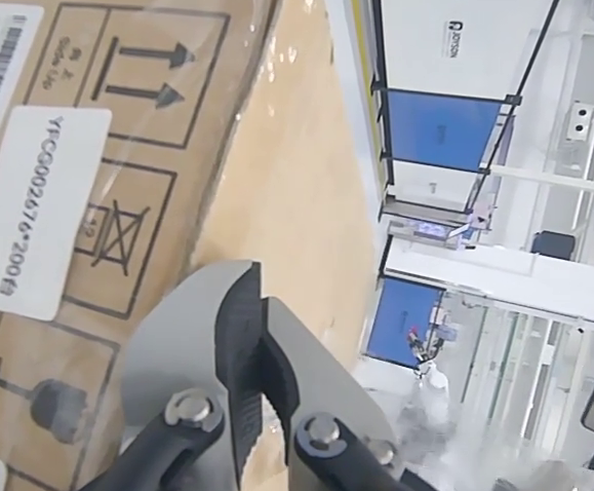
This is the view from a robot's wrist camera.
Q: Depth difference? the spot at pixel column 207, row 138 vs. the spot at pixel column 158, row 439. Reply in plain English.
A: The gap is 2.9 cm.
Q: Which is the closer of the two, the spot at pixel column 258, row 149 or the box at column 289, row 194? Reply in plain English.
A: It looks like the spot at pixel column 258, row 149 is nearer.
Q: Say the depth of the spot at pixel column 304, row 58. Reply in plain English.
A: The camera is 13.4 cm from the spot at pixel column 304, row 58.
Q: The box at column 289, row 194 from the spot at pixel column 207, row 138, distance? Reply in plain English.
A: Estimated: 4.8 cm.
